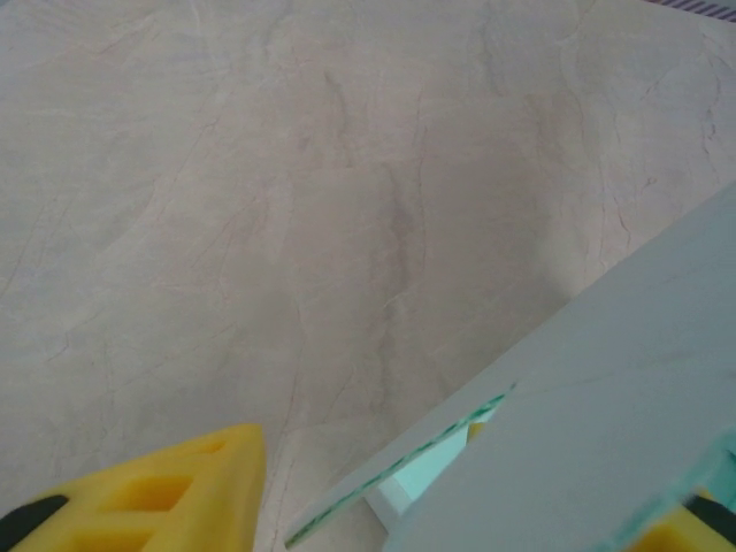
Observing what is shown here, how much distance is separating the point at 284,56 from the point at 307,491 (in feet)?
0.958

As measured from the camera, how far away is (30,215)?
0.236 metres

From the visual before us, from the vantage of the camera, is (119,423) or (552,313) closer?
(119,423)

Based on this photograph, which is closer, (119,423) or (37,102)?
(119,423)

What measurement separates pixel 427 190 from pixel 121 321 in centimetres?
18.0

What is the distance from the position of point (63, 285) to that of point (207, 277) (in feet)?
0.222

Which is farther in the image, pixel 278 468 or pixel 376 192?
pixel 376 192

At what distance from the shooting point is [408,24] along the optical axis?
37.0 centimetres

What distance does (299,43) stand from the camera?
0.341 meters

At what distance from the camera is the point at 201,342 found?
20.9cm

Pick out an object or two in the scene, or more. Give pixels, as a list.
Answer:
- pale box panel (598, 391)

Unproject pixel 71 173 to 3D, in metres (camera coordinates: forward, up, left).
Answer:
(0.254, 0.059, 0.164)

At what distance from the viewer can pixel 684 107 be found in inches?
13.64

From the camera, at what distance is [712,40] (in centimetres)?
40.4

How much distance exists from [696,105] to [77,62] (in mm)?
457

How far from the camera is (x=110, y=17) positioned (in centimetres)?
33.5

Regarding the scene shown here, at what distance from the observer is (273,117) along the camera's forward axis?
29.4 centimetres

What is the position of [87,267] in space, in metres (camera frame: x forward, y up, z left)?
(0.223, 0.005, 0.136)
